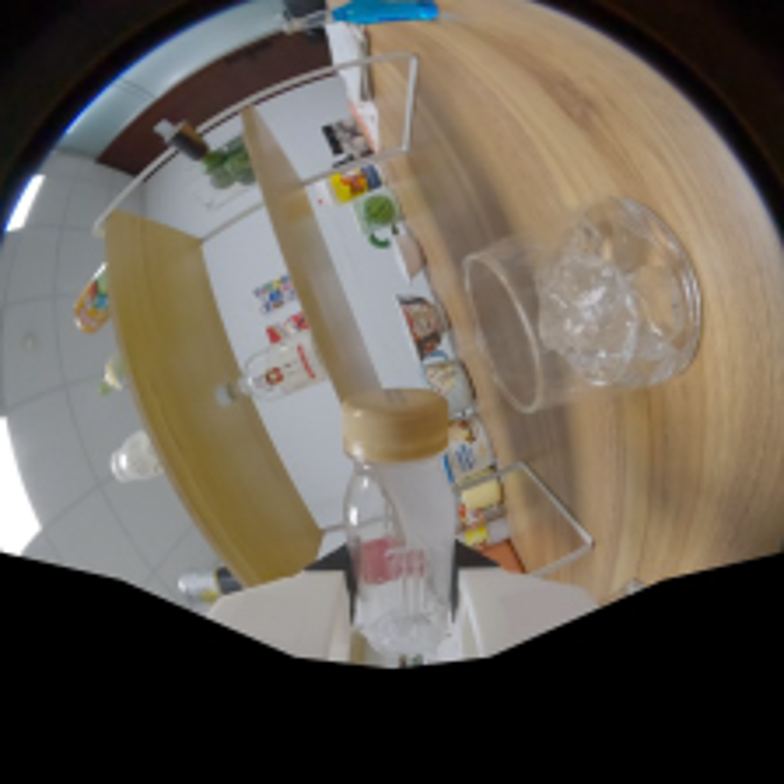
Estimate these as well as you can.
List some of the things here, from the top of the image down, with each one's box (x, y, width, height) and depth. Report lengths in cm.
1. yellow food package: [329, 172, 39, 31]; 53.6 cm
2. yellow food package: [462, 469, 42, 42]; 63.4 cm

